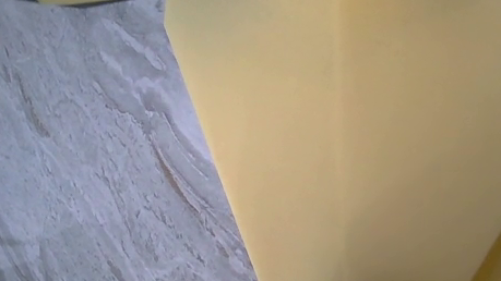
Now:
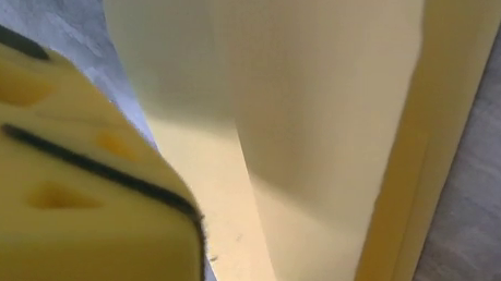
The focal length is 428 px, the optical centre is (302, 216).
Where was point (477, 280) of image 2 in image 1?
out of view
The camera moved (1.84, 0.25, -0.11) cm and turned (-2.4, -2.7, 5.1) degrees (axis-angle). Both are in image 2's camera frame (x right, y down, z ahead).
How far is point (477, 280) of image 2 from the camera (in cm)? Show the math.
Match in image 1: out of view, so can't triangulate
Estimated depth ≈ 6.4 cm
